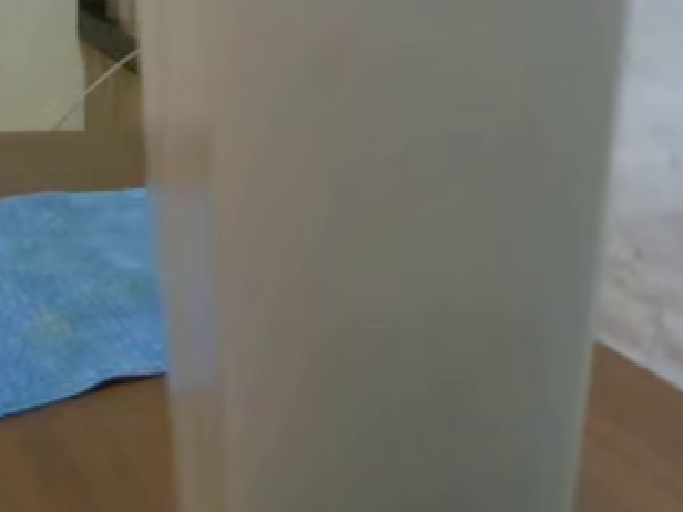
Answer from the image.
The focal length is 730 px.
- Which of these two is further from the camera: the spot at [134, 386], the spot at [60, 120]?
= spot at [60, 120]
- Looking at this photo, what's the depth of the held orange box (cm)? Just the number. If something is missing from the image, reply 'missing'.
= missing
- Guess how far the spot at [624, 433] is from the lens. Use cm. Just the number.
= 46.7
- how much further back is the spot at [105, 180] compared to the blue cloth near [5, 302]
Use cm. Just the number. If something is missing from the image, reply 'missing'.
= 23.4
